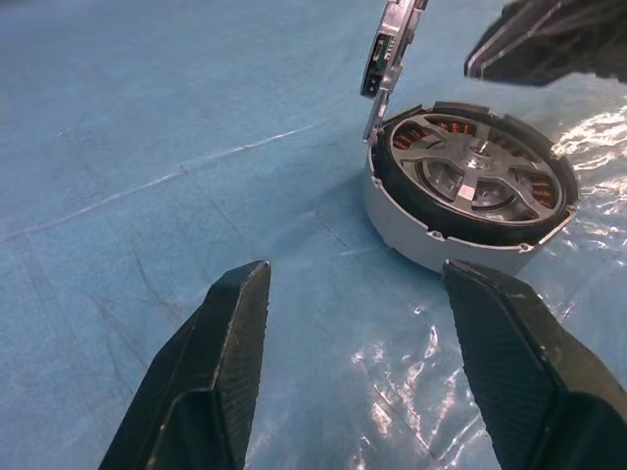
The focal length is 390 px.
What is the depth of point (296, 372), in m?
0.141
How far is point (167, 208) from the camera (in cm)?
18.9
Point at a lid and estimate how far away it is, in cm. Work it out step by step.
Location: (402, 14)
Endpoints: (368, 60), (400, 72)
Apparent span = sqrt((400 - 368)^2 + (72 - 60)^2) = 34 px
Physical span: about 1.1 cm
Depth = focal length * physical span / apparent span = 390 * 1.1 / 34 = 12.6 cm
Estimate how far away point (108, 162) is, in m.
0.209
